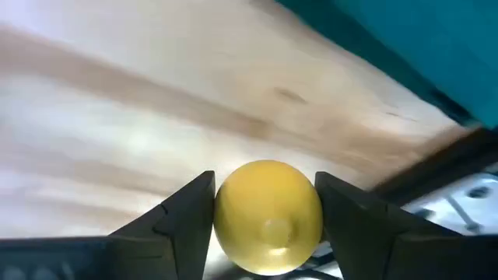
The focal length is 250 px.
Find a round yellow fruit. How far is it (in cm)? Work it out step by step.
Pixel: (267, 203)
Edges: (214, 217), (321, 217)
Apparent size = 321 - 214 = 107 px
True size ~ 3.9 cm
Distance = focal length * true size / apparent size = 250 * 3.9 / 107 = 9.1 cm
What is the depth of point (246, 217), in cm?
8.6
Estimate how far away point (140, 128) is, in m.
0.127
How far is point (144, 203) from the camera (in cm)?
18.7
